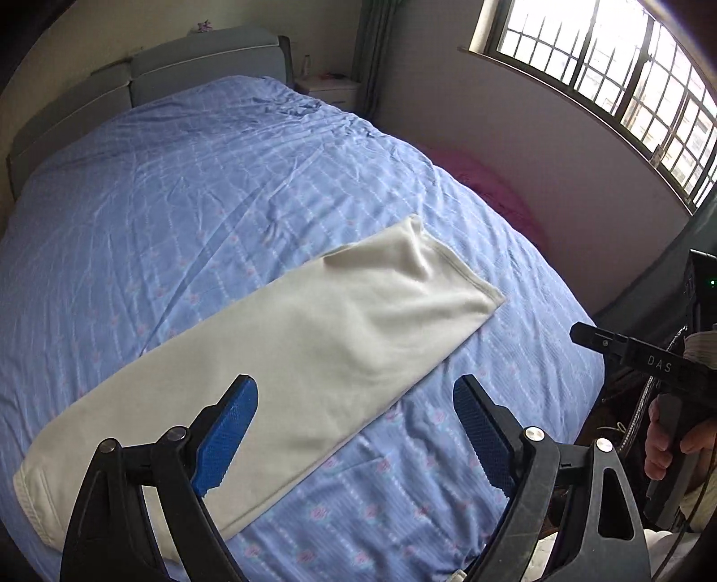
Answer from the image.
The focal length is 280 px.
(1) Let me check the distance from the blue floral bedspread located at 179,179 to the spot at 198,377.
Solution: About 49.9 cm.
(2) Estimate how far from the lens the spot at 515,168 is.
Solution: About 113.8 cm.
(3) Which lies at a shorter distance from the camera: the spot at 198,377 or the blue floral bedspread located at 179,179?
Solution: The spot at 198,377.
